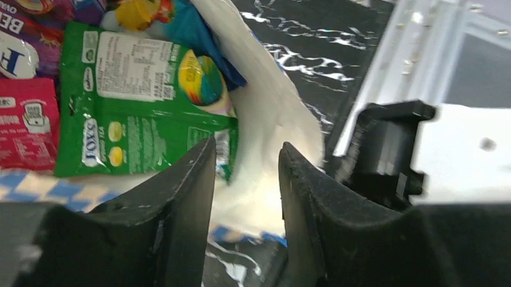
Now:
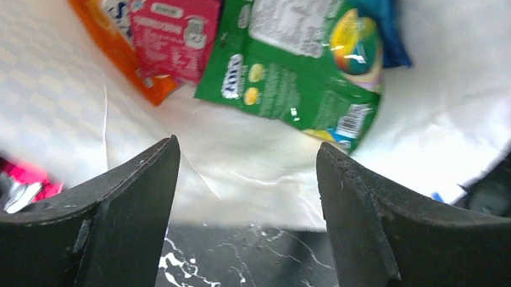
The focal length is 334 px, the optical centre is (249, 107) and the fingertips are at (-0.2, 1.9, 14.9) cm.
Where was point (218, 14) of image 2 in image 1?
[54, 91]
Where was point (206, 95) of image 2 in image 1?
[67, 171]
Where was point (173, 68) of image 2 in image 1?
[22, 163]
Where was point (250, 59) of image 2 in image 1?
[105, 119]
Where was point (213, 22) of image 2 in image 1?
[53, 99]
